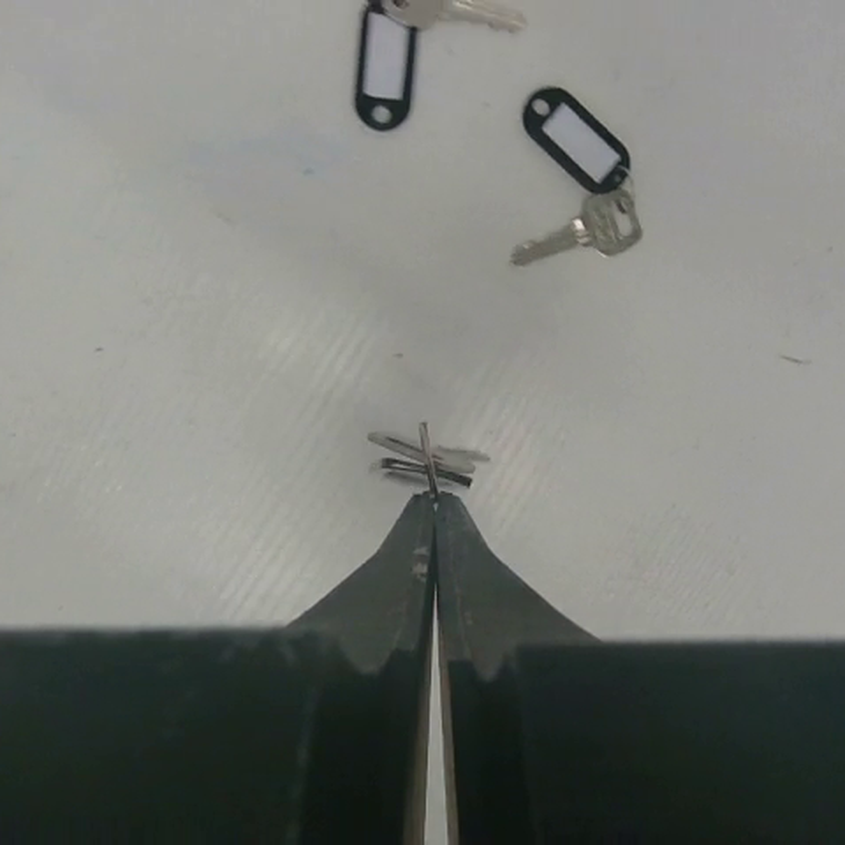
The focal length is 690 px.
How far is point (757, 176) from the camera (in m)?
0.270
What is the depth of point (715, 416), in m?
0.279
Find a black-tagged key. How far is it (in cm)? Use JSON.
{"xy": [565, 131], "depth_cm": 26.1}
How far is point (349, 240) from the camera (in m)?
0.264
